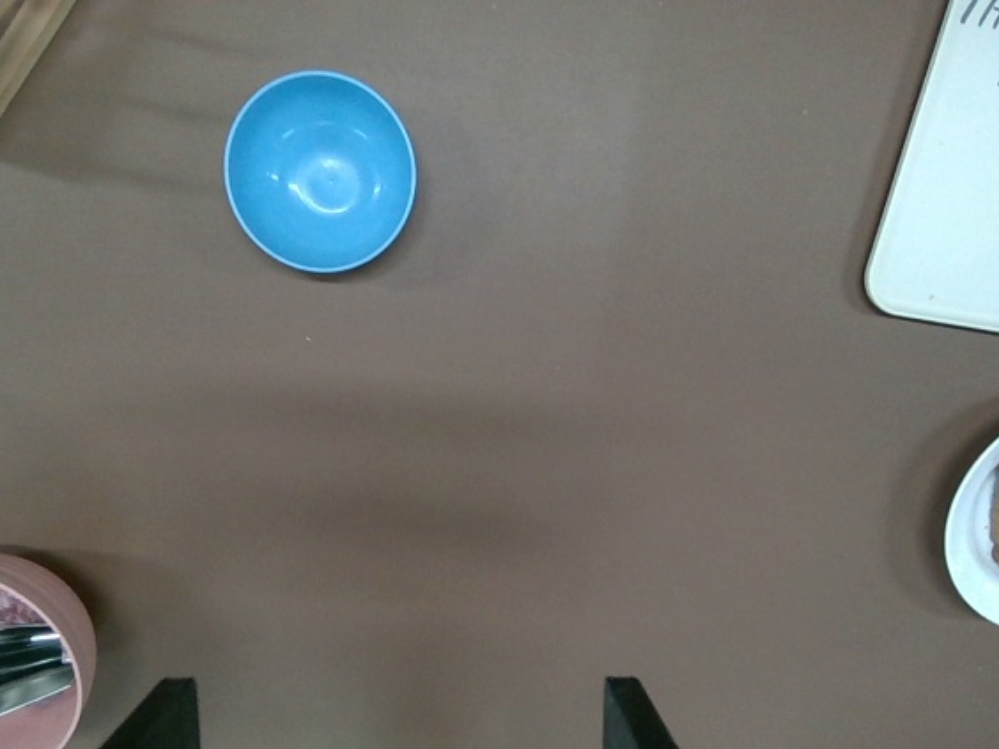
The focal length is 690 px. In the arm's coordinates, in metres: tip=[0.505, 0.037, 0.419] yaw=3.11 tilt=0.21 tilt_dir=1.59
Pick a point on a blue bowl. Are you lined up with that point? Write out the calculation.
Blue bowl: at (321, 169)
Going straight down, the gripper lands at: (428, 358)
Offset right in the image ≈ -0.076 m
Offset up in the image ≈ 0.148 m
Image right, in the arm's axes = (cos(yaw), sin(yaw)) = (cos(3.11), sin(3.11)) = (-1.000, 0.032)
Image up, in the arm's axes = (-sin(yaw), cos(yaw)) = (-0.032, -1.000)
Move = offset right × image right + offset up × image up = -0.076 × (-1.000, 0.032) + 0.148 × (-0.032, -1.000) = (0.071, -0.150) m
New position = tip + move = (0.505, 0.037) + (0.071, -0.150) = (0.576, -0.113) m
Length of the move = √(0.071² + (-0.150)²) = 0.166 m
Lined up (within 0.02 m)? 0.166 ≥ 0.02, so no
